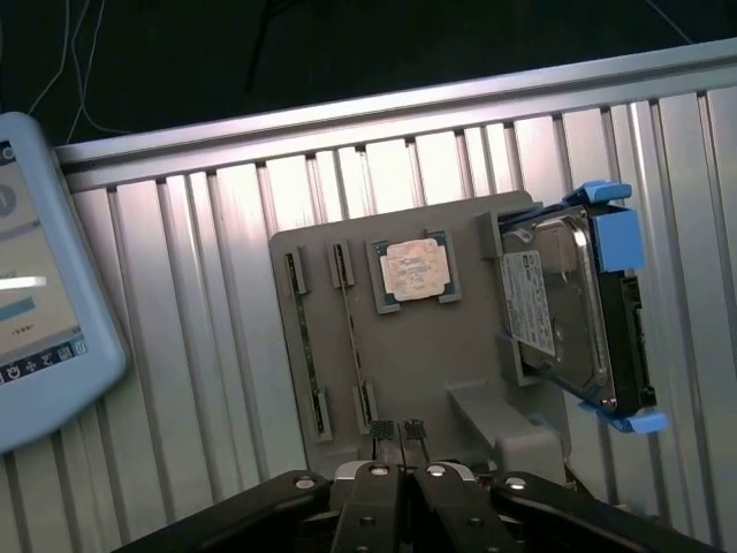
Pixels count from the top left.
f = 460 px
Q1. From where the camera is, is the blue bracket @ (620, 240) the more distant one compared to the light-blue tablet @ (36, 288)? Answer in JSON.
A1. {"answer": false}

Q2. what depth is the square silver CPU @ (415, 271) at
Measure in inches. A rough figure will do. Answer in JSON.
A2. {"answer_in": 13}

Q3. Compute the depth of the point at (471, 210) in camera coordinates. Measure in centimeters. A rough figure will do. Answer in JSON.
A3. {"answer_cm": 35}

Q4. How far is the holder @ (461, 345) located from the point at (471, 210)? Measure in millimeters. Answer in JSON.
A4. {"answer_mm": 106}

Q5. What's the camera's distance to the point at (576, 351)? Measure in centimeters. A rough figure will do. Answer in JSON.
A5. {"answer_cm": 23}

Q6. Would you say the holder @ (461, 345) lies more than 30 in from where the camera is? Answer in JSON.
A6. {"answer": false}

